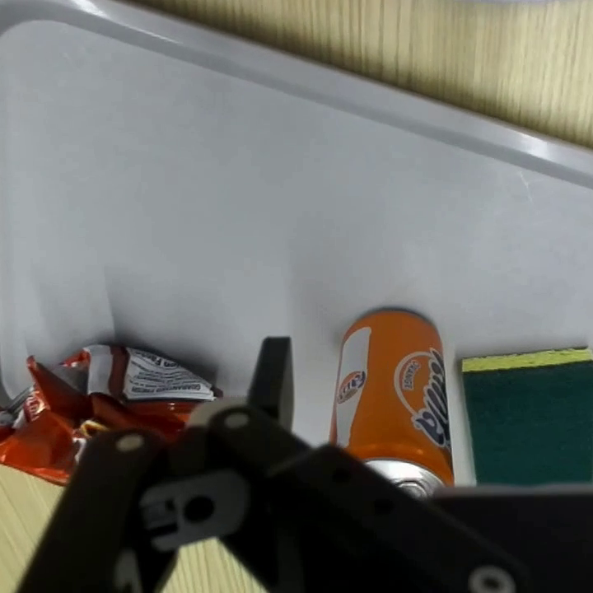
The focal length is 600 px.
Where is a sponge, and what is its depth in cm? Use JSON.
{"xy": [532, 419], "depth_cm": 33.9}
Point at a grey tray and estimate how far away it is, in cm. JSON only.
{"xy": [262, 207], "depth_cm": 29.4}
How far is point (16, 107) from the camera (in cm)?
27.4
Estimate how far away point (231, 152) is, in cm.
27.9
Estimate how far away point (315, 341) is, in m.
0.339
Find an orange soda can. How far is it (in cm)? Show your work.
Location: (389, 387)
Opposite edges: (333, 407), (447, 398)
Size in pixels = √((447 - 333)² + (407 - 398)²) = 114 px
Real size ≈ 5.3 cm
Distance from the camera = focal length × real size / size in pixels = 600 × 5.3 / 114 = 27.9 cm
